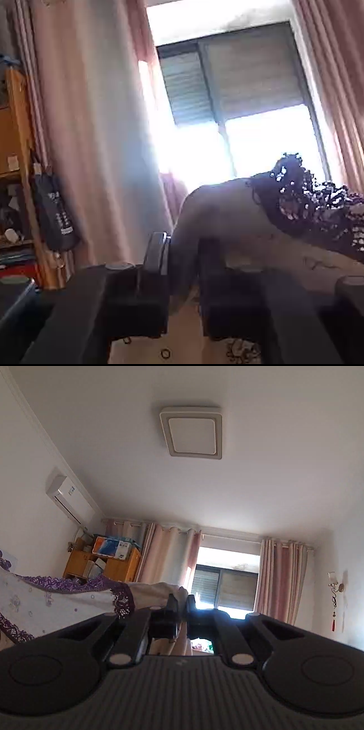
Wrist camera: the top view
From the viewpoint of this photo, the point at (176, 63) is three hundred fifty-seven centimetres away.
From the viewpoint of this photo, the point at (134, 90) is two hundred sixty-six centimetres away.
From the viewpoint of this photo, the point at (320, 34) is two hundred sixty-five centimetres away.
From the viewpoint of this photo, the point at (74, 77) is two hundred sixty-seven centimetres away.
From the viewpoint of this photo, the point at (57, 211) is two hundred forty-three centimetres away.
